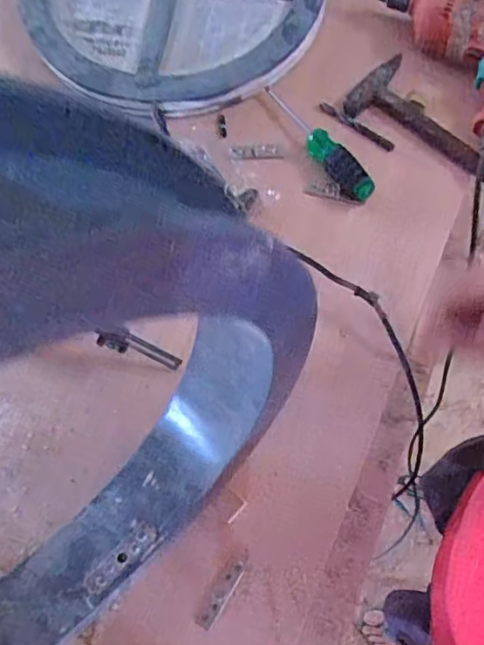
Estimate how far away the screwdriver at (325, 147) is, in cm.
66.8
